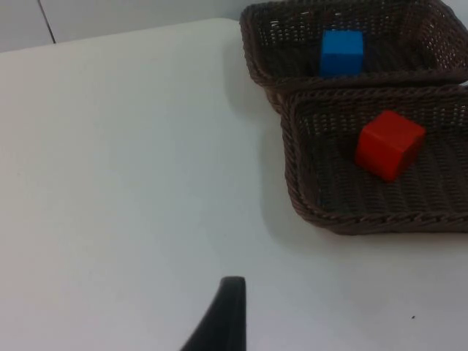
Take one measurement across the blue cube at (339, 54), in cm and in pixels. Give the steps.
Real size ≈ 5.1 cm
Opposite edges: (321, 54), (363, 54)
Apparent size = 363 - 321 = 42 px
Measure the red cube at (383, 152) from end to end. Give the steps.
Real size ≈ 6.7 cm
Opposite edges: (372, 173), (404, 117)
Apparent size = √((404 - 372)² + (173 - 117)²) = 64 px
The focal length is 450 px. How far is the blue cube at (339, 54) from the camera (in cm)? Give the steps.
Distance from the camera = focal length × real size / apparent size = 450 × 5.1 / 42 = 54.6 cm
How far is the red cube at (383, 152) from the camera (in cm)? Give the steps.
Distance from the camera = focal length × real size / apparent size = 450 × 6.7 / 64 = 47.1 cm
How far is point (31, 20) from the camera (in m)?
0.671
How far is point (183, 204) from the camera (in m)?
0.497
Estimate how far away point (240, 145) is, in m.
0.555
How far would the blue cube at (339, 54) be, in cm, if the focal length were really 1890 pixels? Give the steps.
Distance from the camera = focal length × real size / apparent size = 1890 × 5.1 / 42 = 229.5 cm
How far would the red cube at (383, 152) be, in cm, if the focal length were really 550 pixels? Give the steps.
Distance from the camera = focal length × real size / apparent size = 550 × 6.7 / 64 = 57.6 cm
